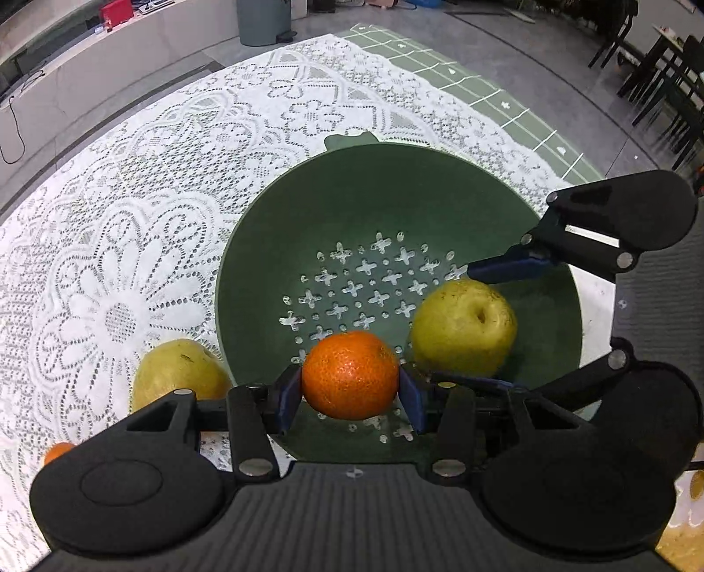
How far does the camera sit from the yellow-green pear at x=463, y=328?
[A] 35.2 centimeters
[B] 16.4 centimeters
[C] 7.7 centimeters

B

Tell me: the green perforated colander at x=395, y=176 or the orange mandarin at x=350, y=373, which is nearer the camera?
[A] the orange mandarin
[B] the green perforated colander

A

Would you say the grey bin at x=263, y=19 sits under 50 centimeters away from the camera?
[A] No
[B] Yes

A

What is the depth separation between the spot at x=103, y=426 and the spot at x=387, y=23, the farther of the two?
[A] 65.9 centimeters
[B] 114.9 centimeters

B

